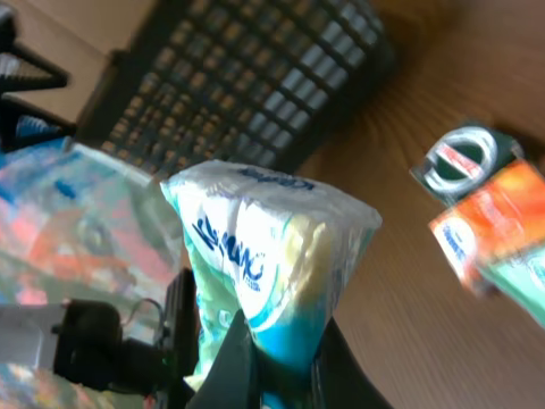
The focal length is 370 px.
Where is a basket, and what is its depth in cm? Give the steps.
Position in the image: (239, 80)
Edges: (98, 88), (372, 88)
Size in pixels = 372 − 98 = 274 px
Physical size ≈ 33.7 cm
Distance = focal length × physical size ÷ size in pixels = 370 × 33.7 ÷ 274 = 45.5 cm
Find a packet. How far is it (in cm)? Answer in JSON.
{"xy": [517, 211], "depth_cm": 21.2}
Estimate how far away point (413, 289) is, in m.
0.281
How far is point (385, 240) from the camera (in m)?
0.331
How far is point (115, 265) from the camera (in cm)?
109.2
